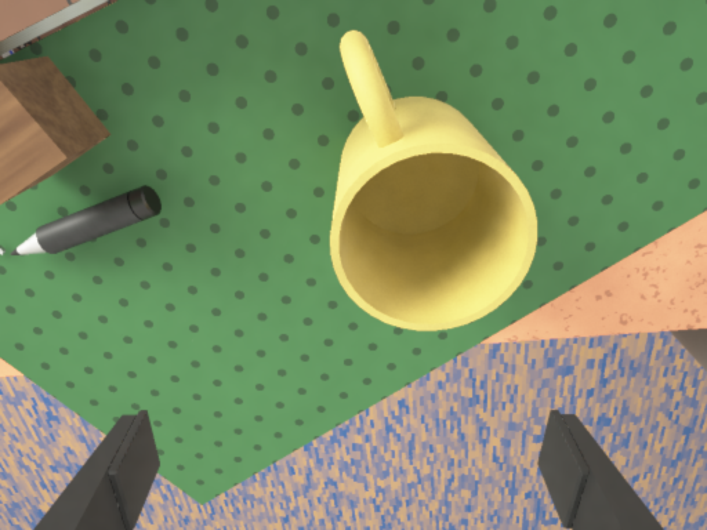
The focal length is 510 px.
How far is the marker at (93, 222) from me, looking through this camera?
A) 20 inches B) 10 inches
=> B) 10 inches
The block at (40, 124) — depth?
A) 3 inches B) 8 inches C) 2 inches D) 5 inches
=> B) 8 inches
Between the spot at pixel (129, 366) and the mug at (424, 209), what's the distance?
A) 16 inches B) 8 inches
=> B) 8 inches
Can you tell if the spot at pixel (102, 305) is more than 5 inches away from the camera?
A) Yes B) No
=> A) Yes
